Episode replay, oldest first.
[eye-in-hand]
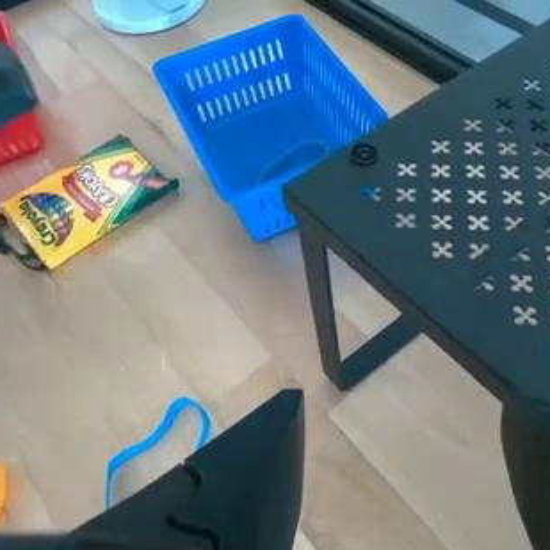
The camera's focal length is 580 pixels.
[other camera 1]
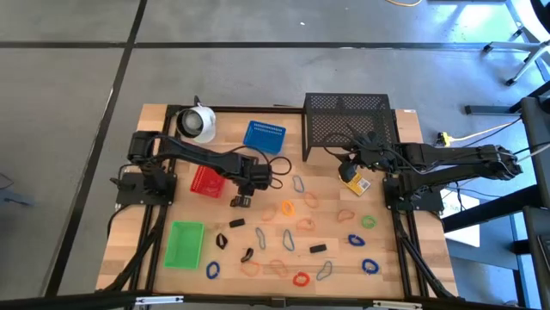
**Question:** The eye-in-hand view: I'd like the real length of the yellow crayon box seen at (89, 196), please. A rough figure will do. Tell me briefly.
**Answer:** Probably 99 mm.

